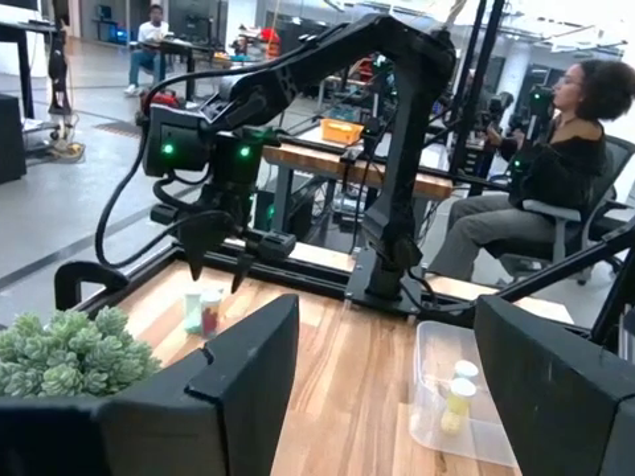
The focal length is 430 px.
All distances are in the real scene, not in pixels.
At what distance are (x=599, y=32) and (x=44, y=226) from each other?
480.7 centimetres

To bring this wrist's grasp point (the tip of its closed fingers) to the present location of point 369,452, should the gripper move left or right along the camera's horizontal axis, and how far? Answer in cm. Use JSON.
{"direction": "right", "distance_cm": 3.4}

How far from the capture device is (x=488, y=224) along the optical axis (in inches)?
61.62

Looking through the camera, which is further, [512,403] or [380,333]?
[380,333]

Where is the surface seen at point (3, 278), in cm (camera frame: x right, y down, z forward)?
(-143.0, 18.5, 207.9)

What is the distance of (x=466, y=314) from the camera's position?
2.195 feet

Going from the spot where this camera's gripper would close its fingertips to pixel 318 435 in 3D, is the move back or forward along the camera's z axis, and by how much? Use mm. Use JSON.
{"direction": "forward", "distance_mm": 343}

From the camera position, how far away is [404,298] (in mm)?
692

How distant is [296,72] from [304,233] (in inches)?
76.83

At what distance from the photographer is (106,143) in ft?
14.128

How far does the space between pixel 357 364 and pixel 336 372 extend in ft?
0.114

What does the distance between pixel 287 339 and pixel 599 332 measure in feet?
2.315

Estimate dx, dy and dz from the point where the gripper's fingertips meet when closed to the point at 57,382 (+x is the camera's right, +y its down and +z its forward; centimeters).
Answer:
(-19.5, 7.8, 19.5)

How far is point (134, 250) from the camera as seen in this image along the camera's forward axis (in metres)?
2.490

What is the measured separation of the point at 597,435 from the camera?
0.197 feet

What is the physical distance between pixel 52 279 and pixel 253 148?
2.023 meters

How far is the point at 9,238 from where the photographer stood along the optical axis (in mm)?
2413

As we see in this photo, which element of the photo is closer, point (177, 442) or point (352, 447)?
point (177, 442)

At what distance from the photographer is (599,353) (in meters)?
0.070

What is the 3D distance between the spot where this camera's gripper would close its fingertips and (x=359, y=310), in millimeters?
589

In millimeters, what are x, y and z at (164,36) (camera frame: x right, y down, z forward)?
(-1687, -2246, 4926)

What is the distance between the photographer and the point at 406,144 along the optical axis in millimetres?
577

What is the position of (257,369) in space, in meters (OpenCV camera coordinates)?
(-0.010, 0.022, 0.072)

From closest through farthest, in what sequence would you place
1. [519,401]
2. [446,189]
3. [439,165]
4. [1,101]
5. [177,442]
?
[177,442] < [519,401] < [446,189] < [439,165] < [1,101]

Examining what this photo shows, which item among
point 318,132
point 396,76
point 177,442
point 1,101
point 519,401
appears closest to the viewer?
point 177,442

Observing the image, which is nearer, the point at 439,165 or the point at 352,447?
the point at 352,447

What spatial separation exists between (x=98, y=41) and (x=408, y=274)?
6.350 m
